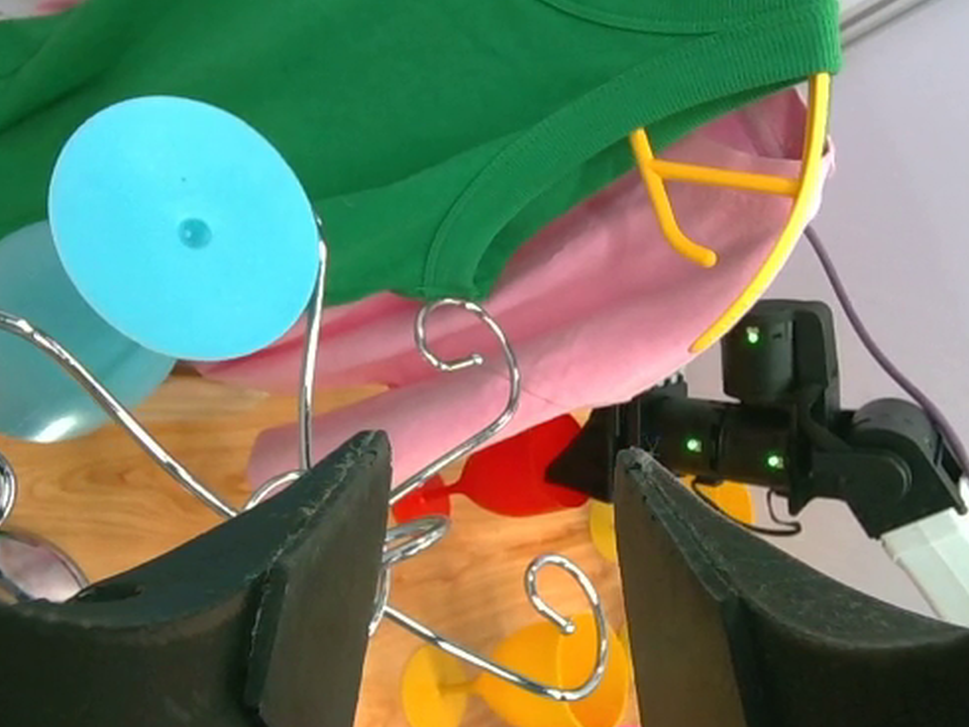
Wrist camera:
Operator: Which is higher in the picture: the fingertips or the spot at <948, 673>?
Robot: The fingertips.
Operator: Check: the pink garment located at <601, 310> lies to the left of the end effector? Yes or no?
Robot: No.
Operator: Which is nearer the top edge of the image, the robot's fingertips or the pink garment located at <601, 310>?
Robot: The pink garment located at <601, 310>.
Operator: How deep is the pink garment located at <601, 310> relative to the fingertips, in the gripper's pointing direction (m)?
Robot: 0.16 m.
